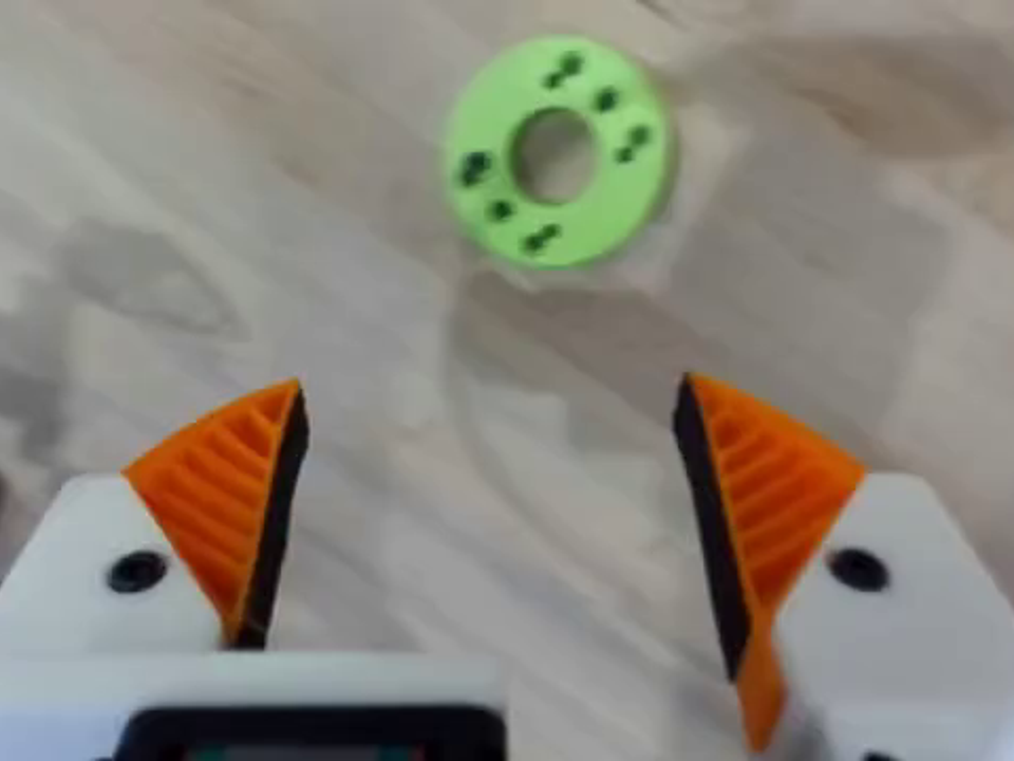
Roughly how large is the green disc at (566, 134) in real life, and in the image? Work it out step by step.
Physical size ~ 8.8 cm
Edge pixels: (505, 258), (610, 48)
Apparent size = sqrt((610 - 505)**2 + (258 - 48)**2) = 235 px
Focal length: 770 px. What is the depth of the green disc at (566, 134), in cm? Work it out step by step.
Distance = focal length * physical size / apparent size = 770 * 8.8 / 235 = 28.8 cm
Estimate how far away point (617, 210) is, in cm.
30.3
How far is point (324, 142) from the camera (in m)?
0.344
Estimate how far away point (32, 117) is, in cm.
37.5
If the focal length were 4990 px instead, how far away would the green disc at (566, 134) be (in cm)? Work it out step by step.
Distance = focal length * physical size / apparent size = 4990 * 8.8 / 235 = 186.9 cm
